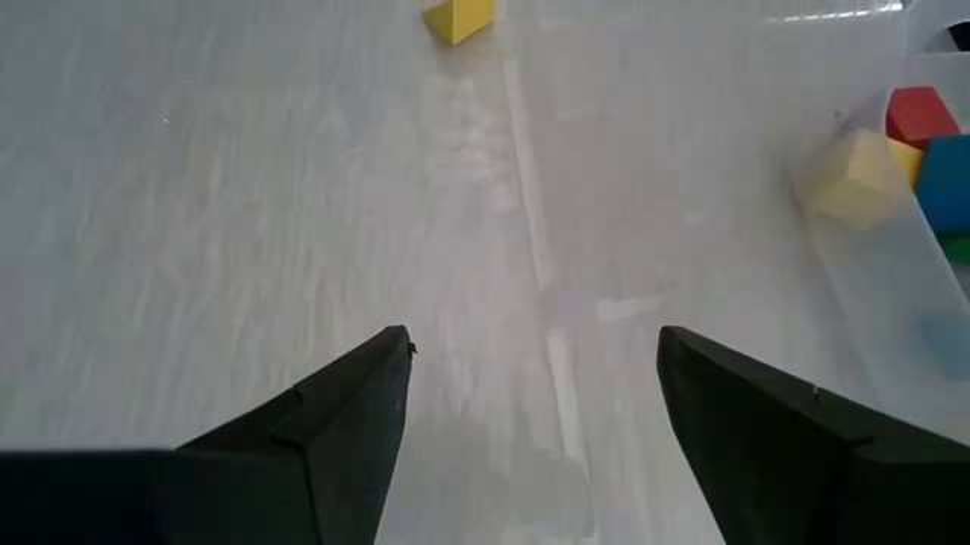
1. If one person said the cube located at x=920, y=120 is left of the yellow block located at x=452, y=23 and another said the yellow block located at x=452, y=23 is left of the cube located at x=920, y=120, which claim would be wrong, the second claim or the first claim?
The first claim
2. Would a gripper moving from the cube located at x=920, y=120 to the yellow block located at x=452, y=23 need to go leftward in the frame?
Yes
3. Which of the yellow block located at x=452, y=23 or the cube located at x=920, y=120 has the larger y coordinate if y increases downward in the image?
The cube
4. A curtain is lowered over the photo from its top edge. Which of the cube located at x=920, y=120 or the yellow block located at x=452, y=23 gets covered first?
The yellow block
